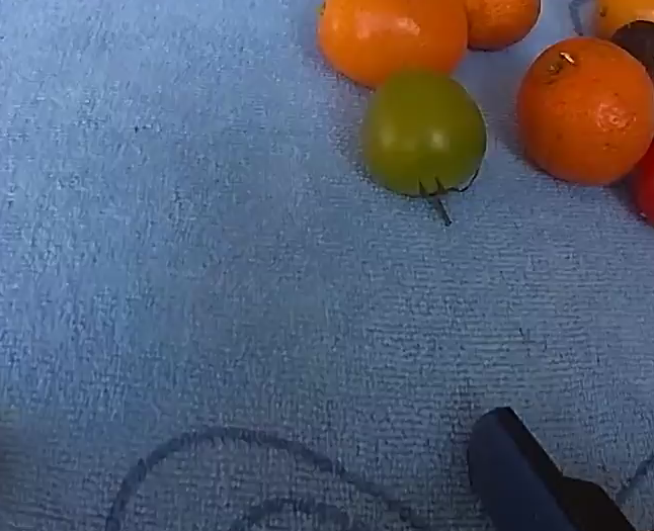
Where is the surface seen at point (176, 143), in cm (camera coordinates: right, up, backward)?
(-3.7, 3.0, -14.9)

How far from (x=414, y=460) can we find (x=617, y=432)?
46 mm

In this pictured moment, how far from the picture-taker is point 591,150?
140 millimetres

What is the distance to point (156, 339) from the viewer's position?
0.12 m

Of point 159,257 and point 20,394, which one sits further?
point 159,257

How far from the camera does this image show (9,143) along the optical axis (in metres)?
0.14

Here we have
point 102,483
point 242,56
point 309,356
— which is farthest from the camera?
point 242,56

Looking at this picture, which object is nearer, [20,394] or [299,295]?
[20,394]

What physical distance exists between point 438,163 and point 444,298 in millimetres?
29

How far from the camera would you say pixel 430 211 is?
14.7cm

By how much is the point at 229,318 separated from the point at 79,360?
3.1 cm

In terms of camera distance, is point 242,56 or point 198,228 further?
point 242,56

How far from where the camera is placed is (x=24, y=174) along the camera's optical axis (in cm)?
13.9

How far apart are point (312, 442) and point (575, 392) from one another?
0.06 m

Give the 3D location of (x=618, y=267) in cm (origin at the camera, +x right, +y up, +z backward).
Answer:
(7.3, -0.1, -14.4)

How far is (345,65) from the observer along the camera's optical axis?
0.16m

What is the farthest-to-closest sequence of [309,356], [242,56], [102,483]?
[242,56]
[309,356]
[102,483]

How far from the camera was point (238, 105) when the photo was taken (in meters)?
0.16

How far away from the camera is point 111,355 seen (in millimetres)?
116

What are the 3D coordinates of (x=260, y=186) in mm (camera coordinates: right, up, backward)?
(-15, 18, -145)

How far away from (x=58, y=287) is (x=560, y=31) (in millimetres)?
182

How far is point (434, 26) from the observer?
152mm

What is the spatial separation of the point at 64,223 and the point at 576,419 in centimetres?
12.0
